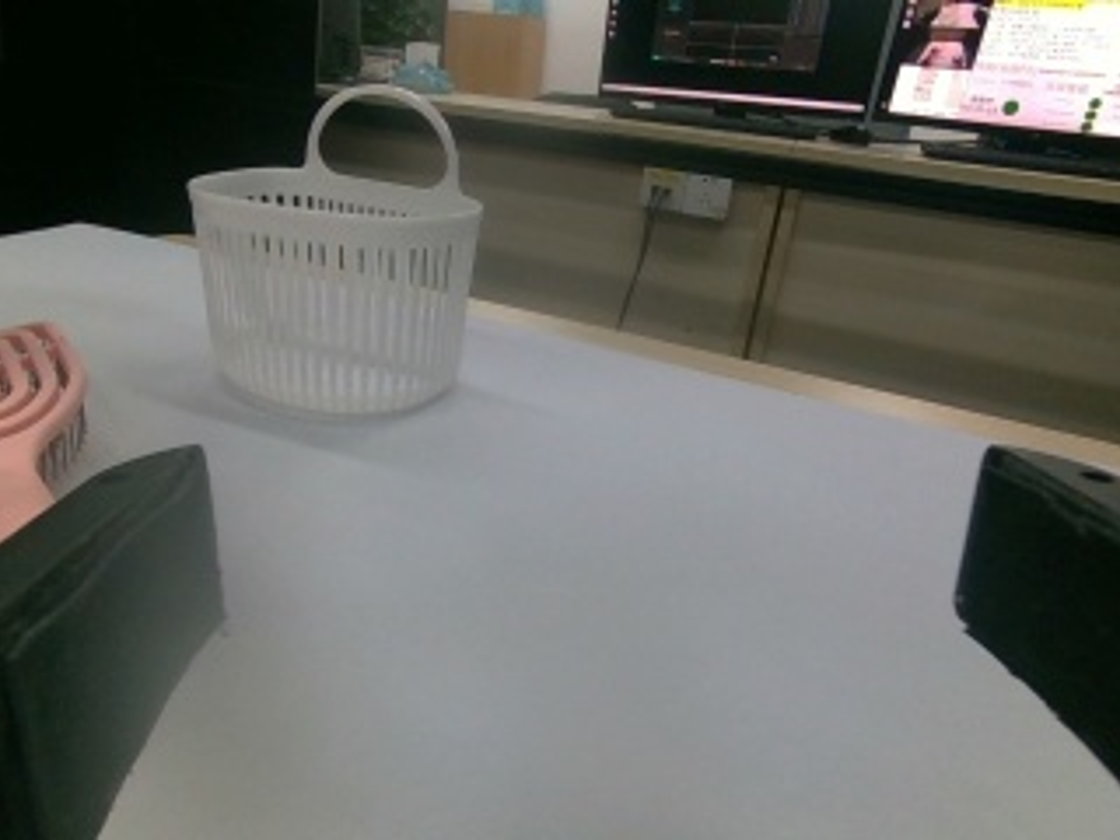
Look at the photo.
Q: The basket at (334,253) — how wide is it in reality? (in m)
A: 0.125 m.
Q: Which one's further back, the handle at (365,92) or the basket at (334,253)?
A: The handle.
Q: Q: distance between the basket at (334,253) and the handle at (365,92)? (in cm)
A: 10.9 cm.
